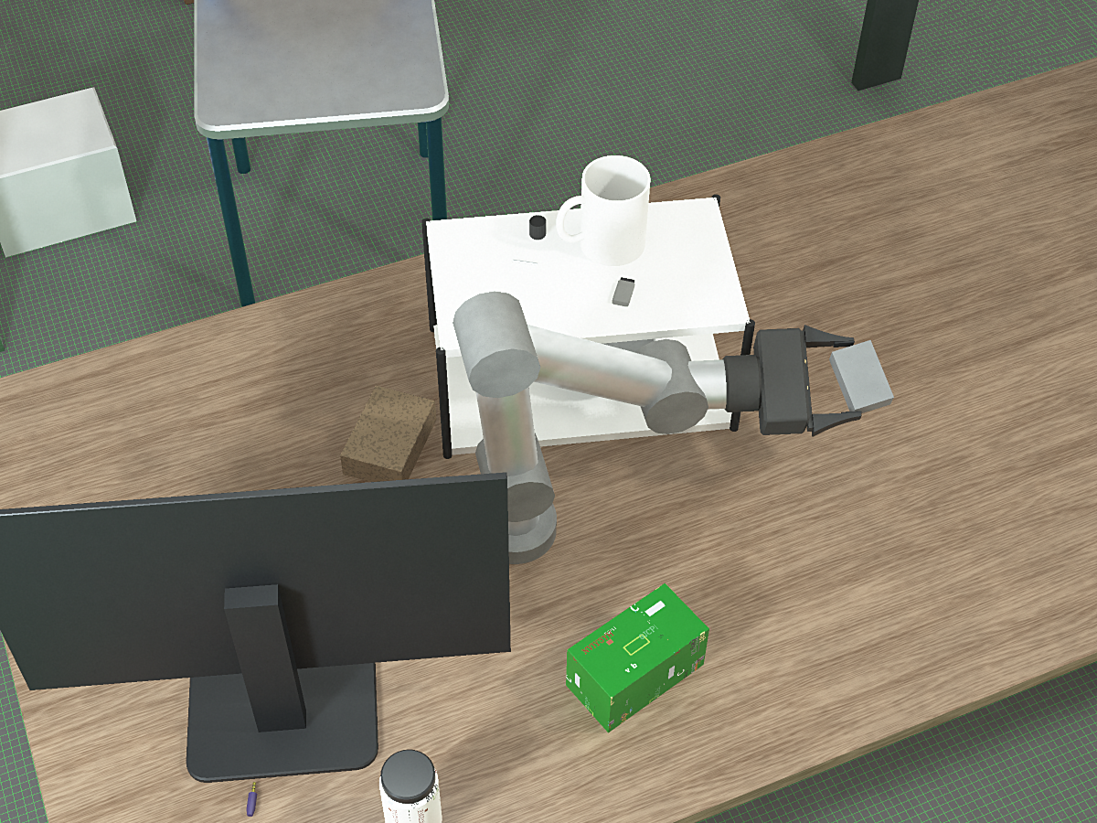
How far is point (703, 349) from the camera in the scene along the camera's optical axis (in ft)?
7.40

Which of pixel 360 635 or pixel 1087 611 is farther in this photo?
pixel 1087 611

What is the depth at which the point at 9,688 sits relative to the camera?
2.62 m

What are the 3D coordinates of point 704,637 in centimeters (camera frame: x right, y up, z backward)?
(18.2, -26.5, -190.1)

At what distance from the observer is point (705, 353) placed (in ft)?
7.38

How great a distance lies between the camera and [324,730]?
1.89 m

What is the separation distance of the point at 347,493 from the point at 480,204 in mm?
1805

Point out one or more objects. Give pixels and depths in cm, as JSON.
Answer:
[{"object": "jar", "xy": [410, 788], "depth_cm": 172.0}, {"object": "plug", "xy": [251, 801], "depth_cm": 183.3}]

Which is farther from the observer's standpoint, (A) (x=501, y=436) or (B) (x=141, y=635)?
(A) (x=501, y=436)

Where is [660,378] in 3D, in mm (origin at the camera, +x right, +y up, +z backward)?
(134, 40, -1948)

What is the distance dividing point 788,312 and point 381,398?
1.967 feet

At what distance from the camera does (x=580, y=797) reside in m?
1.85

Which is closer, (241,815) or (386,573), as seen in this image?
(386,573)

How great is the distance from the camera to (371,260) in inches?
126.68

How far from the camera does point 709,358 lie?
7.369 feet

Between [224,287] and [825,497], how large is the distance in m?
1.49

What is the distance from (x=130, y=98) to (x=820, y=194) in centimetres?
171.8

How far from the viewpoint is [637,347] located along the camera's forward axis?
223.1 cm
